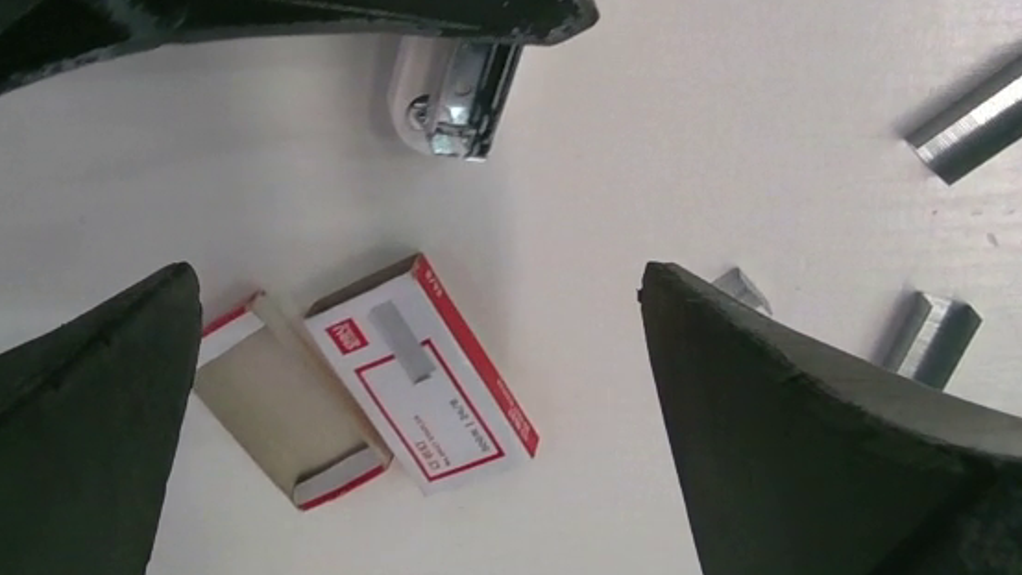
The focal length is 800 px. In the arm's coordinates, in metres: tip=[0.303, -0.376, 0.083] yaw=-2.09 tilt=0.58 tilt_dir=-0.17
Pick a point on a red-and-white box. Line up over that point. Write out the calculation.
Red-and-white box: pixel (389, 330)
Going straight down, the gripper lands at: (479, 170)
Gap right in the image ≈ -0.023 m
Gap up in the image ≈ -0.045 m
Image right, in the arm's axes = (cos(yaw), sin(yaw)) = (cos(-2.09), sin(-2.09)) = (-0.496, -0.868)
Image up, in the arm's axes = (-sin(yaw), cos(yaw)) = (0.868, -0.496)
Move = gap right * image right + gap up * image up = -0.023 * (-0.496, -0.868) + (-0.045) * (0.868, -0.496) = (-0.028, 0.042) m
Goal = tip + move = (0.303, -0.376) + (-0.028, 0.042) = (0.275, -0.334) m
Length of the move = sqrt((-0.028)^2 + 0.042^2) = 0.050 m
Lined up before the move (within 0.02 m)? 0.050 >= 0.02, so no
